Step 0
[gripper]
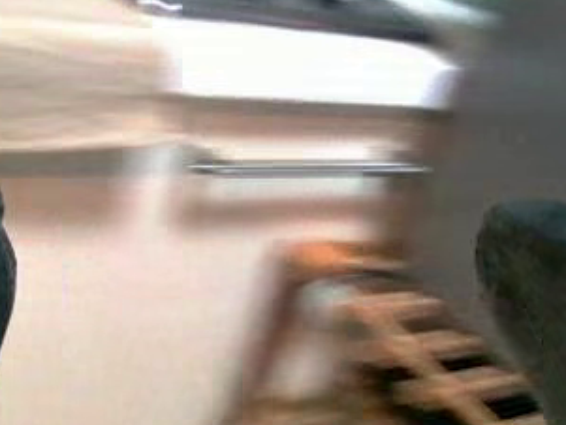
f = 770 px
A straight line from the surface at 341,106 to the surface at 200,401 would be 30.3 cm long.
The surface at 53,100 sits 41.2 cm from the camera.
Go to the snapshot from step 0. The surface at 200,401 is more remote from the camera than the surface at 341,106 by 13.7 cm.
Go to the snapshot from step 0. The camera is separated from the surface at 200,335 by 63.4 cm.
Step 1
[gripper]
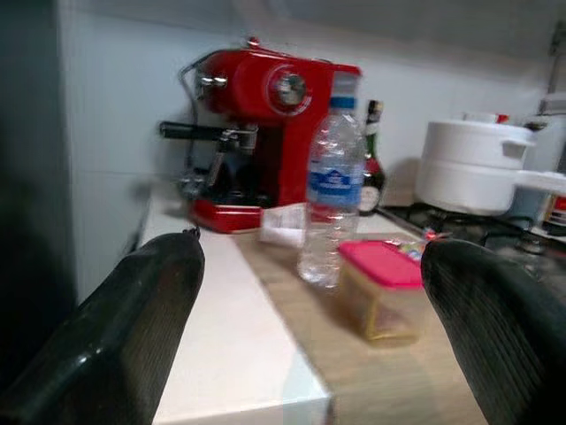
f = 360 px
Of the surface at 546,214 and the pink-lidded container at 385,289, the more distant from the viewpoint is the surface at 546,214.
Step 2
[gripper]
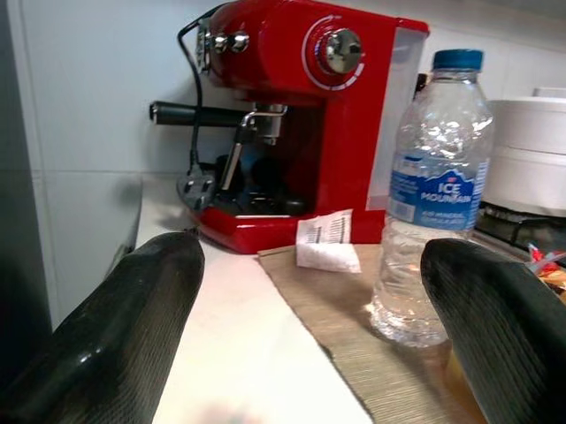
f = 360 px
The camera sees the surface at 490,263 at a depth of 7.4 cm.
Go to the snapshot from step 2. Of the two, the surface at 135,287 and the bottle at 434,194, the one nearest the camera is the surface at 135,287.
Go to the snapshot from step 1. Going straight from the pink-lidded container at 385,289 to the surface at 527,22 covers 94.7 cm.
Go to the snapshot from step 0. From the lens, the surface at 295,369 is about 69.2 cm away.
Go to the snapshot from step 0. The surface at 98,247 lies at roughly 52.4 cm from the camera.
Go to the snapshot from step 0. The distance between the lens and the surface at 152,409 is 66.1 cm.
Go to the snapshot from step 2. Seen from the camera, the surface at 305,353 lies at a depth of 25.8 cm.
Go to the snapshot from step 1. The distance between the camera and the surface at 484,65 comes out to 88.8 cm.
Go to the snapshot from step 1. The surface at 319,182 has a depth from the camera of 38.7 cm.
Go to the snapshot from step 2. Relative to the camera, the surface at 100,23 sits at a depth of 48.3 cm.
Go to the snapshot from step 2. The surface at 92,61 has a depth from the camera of 49.3 cm.
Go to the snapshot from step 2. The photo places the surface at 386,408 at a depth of 21.5 cm.
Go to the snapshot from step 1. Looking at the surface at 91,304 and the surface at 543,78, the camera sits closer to the surface at 91,304.
